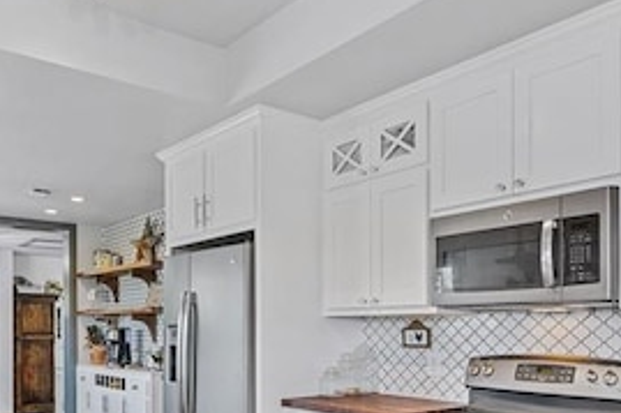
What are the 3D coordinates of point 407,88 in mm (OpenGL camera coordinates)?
(453, 539, -3200)

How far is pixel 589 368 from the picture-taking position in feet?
8.44

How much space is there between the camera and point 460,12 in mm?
2498

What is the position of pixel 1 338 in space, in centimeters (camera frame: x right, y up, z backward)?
(-439, -186, -825)

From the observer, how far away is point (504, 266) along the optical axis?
103 inches

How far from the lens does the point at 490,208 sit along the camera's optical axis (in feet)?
8.94

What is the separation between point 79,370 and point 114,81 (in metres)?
4.26

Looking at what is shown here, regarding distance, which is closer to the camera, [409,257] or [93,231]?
[409,257]

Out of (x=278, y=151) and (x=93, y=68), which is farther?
(x=278, y=151)

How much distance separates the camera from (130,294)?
20.6 feet

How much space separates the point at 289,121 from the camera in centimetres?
356

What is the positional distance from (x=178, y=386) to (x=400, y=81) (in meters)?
2.10

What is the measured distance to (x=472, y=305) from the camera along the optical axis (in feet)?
8.81

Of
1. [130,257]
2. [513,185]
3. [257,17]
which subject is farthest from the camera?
[130,257]

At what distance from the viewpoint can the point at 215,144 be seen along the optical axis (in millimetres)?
3745

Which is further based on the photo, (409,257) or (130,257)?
(130,257)

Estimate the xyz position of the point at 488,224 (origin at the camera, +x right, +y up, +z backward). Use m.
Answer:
(0.74, -0.10, -2.71)

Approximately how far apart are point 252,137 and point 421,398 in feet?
5.47

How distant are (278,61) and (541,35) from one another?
3.68ft

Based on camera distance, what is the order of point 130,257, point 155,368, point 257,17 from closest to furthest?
point 257,17, point 155,368, point 130,257

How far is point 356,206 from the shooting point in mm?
3386

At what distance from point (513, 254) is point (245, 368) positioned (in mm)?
1472

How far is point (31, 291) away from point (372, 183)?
7304mm
